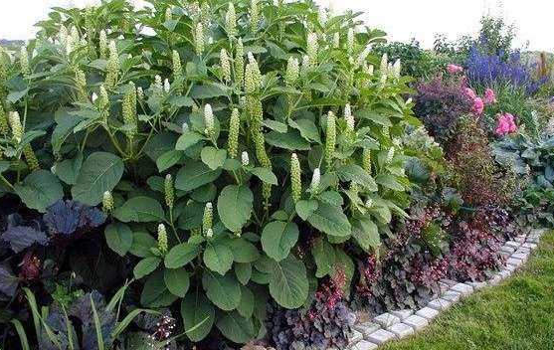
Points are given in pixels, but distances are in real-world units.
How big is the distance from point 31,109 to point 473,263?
10.3ft

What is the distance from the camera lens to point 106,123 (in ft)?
8.35

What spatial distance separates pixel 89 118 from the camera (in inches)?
98.6

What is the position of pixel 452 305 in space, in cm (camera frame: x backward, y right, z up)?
(-377, 115, -86)

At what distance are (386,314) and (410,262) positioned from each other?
44 cm

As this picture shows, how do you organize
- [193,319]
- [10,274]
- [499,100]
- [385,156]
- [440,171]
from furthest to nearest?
[499,100] > [440,171] > [385,156] > [193,319] > [10,274]

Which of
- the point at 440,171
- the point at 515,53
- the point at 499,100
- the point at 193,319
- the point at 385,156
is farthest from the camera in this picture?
the point at 515,53

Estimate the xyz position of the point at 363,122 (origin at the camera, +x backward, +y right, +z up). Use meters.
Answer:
(-3.20, 0.48, 0.29)

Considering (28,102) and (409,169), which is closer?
(28,102)

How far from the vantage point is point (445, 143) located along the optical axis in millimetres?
5660

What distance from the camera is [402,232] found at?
374 cm

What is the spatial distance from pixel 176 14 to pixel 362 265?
1.75 metres

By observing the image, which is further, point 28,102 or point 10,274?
point 28,102

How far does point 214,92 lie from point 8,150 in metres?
0.90

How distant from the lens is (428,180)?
4.33 metres

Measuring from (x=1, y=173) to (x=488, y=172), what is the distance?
3689 millimetres

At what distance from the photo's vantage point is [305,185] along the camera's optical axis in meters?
2.83

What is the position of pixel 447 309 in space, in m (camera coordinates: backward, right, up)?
(-3.71, 1.10, -0.87)

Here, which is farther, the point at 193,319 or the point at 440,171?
the point at 440,171

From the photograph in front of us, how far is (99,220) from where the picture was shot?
2.36 metres

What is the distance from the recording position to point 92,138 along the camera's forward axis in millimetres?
2765

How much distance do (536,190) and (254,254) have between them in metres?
3.84

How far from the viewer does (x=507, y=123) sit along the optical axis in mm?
6463
